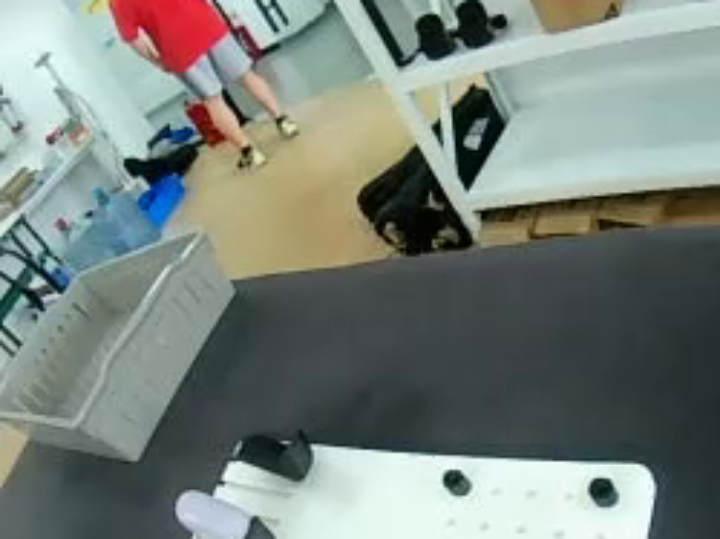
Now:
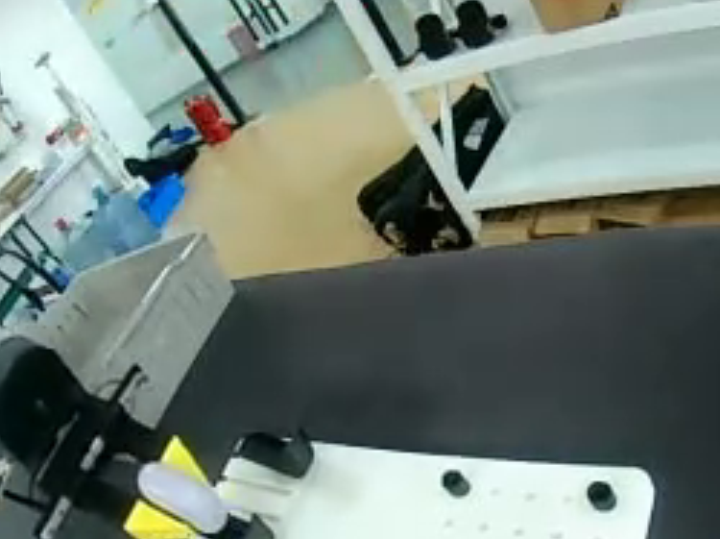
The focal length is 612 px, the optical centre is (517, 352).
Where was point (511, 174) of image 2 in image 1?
[511, 174]
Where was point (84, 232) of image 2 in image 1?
[84, 232]
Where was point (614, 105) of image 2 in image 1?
[614, 105]
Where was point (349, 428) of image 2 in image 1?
[350, 429]
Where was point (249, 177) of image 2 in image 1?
[248, 177]
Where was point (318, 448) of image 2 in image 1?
[318, 450]
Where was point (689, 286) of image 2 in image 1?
[690, 287]
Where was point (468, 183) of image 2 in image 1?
[468, 183]
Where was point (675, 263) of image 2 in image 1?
[676, 264]
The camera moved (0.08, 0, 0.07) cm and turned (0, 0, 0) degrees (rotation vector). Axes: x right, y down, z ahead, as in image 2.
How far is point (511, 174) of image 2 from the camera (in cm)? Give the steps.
In image 1: (511, 174)
Lens distortion: small
With the camera's turn undone = (511, 174) rotated by (0, 0, 0) degrees = (511, 174)
Shift in x = 511 - 511 = 0 px, too small to triangulate
Depth by eye ~ 172.7 cm
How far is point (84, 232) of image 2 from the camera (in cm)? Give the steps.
In image 1: (84, 232)
Lens distortion: too large to triangulate
Depth by eye ~ 236.5 cm
